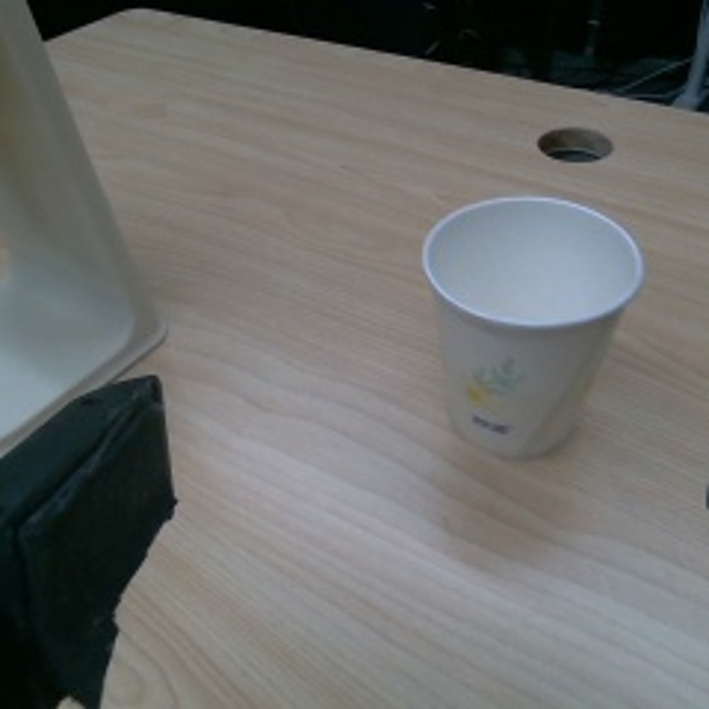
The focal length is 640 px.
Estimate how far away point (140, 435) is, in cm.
8.2
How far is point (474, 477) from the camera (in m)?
0.255
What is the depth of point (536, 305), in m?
0.252
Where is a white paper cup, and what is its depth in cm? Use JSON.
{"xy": [533, 261], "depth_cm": 24.6}
